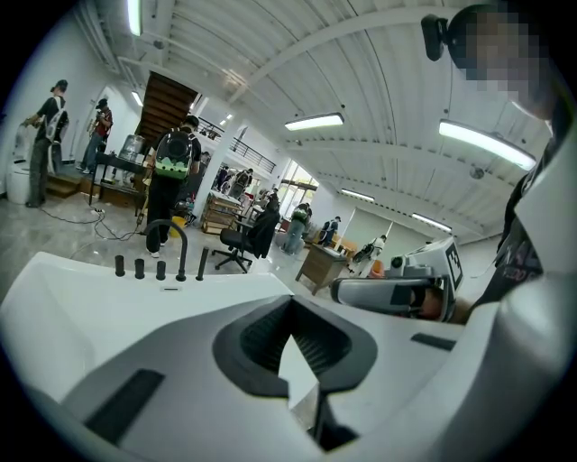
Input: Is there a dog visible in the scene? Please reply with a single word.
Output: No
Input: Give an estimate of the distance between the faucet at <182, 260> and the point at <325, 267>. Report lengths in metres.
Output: 1.73 m
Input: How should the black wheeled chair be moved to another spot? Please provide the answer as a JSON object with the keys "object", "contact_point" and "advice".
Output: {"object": "black wheeled chair", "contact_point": "backrest", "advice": "Push it slowly and steadily so that it rolls on its wheels without tipping, keeping clear of people and furniture."}
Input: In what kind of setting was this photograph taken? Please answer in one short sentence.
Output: The photograph was taken in a large indoor workspace with a white ceiling and several people present.
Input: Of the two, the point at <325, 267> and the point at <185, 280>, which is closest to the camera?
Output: The point at <185, 280>
